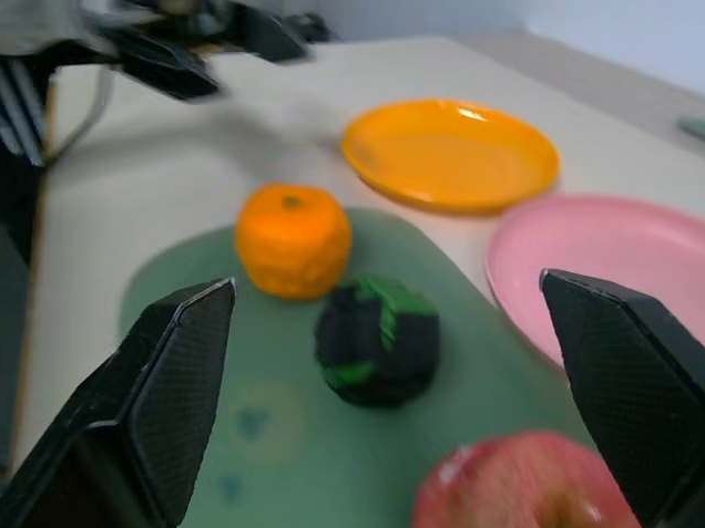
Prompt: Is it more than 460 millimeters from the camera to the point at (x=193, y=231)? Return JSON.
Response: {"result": false}

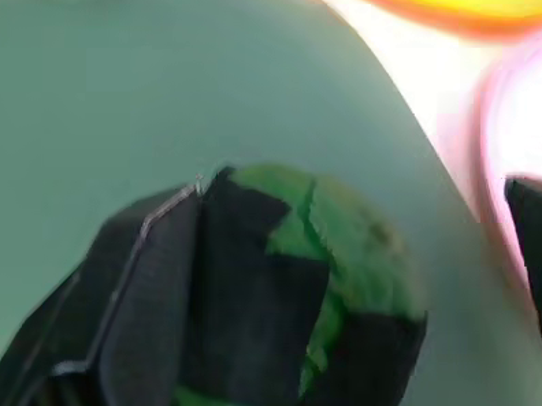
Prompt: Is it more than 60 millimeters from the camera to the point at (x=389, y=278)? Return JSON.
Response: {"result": true}

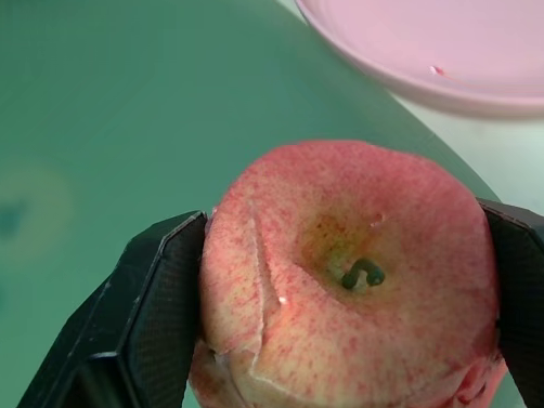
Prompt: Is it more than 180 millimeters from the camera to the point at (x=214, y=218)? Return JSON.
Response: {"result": false}

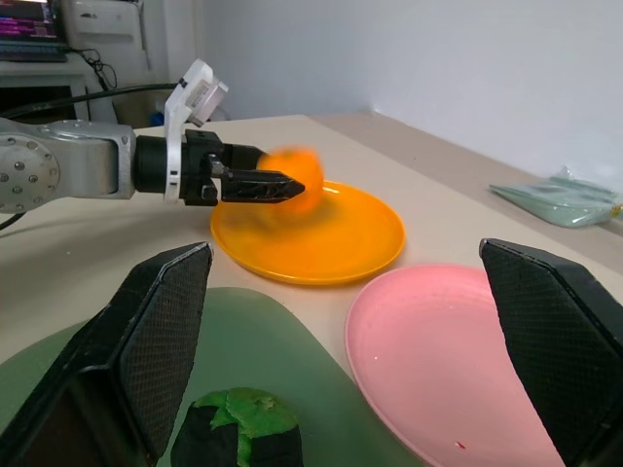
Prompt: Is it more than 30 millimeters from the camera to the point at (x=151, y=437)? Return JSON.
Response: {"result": true}

